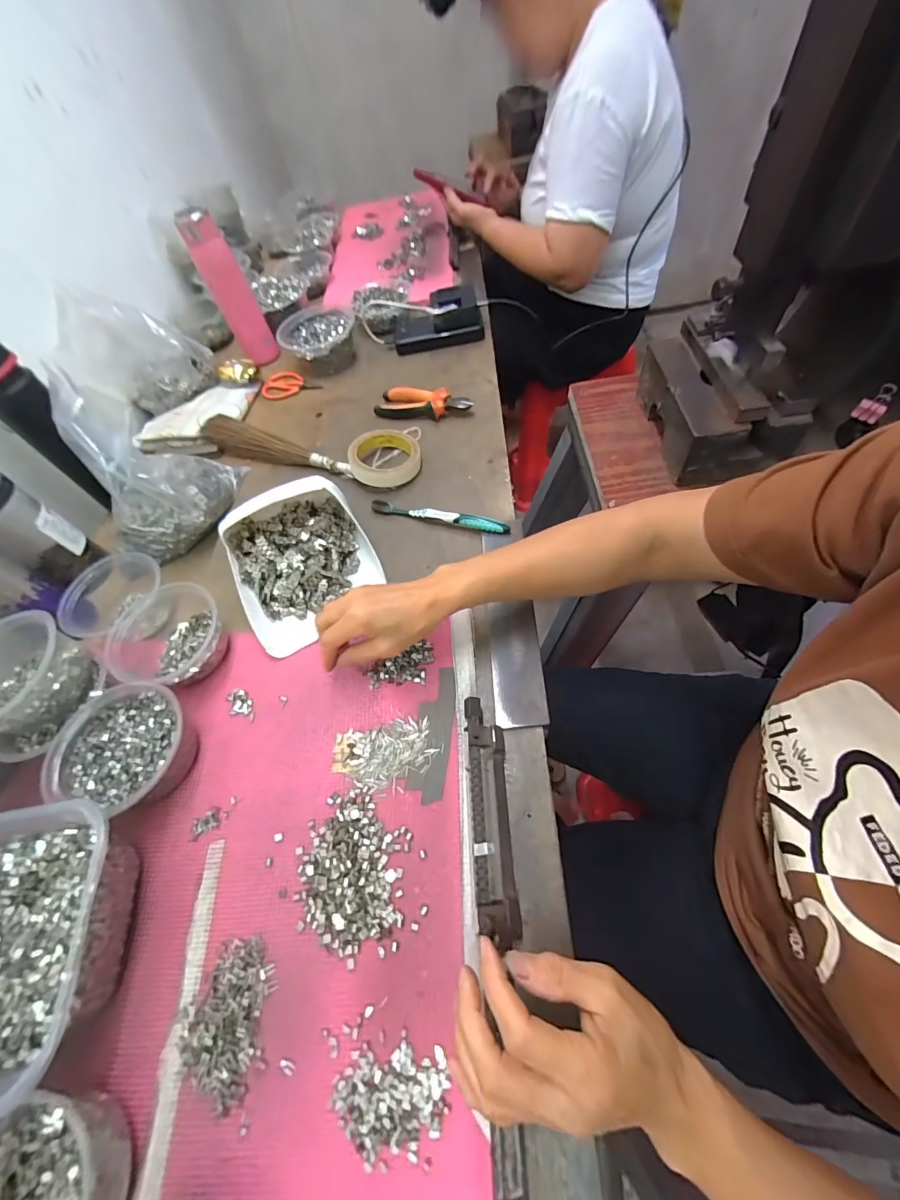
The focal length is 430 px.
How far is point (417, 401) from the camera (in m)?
0.633
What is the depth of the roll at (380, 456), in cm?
59.1
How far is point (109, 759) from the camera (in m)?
0.373
